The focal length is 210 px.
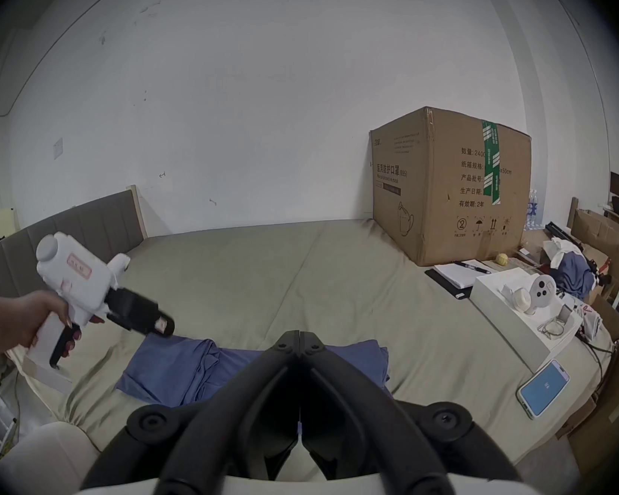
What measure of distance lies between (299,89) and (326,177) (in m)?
0.520

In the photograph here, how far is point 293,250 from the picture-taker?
0.811m

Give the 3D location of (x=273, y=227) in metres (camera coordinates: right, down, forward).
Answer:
(-0.196, -0.109, 1.132)

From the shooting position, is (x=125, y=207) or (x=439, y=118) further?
(x=125, y=207)

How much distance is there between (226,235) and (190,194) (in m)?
0.389

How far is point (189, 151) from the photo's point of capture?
103.6 cm

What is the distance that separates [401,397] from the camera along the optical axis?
0.257 metres

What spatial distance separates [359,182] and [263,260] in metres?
0.717

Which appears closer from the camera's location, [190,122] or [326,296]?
[326,296]

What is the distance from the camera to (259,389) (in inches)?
2.45

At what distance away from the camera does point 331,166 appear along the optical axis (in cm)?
110.2

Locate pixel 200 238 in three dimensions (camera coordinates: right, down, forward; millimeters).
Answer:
(-589, -50, 1051)

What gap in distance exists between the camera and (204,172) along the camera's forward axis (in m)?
1.089

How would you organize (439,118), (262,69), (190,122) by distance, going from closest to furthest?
(439,118) < (262,69) < (190,122)

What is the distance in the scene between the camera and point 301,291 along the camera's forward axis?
546 mm

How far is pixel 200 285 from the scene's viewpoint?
0.596m

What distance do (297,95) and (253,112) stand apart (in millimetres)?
257

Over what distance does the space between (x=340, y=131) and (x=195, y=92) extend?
0.880 metres

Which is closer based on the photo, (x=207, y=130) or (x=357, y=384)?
(x=357, y=384)

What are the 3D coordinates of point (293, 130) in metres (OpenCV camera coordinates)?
(-0.081, -0.627, 1.023)

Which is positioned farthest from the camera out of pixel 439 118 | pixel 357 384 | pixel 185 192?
pixel 185 192

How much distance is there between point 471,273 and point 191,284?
34.48 inches

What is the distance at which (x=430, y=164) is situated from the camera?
1.715 ft
